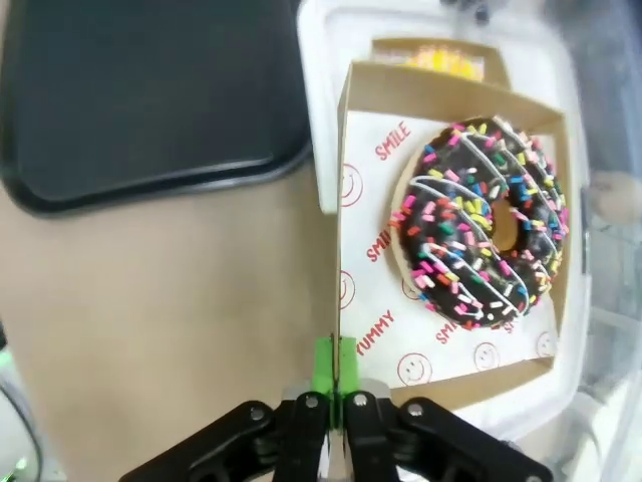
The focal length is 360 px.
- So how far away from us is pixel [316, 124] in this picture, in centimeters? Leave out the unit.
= 24.2
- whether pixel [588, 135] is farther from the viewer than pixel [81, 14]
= Yes.
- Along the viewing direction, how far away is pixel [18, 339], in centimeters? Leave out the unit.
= 22.4
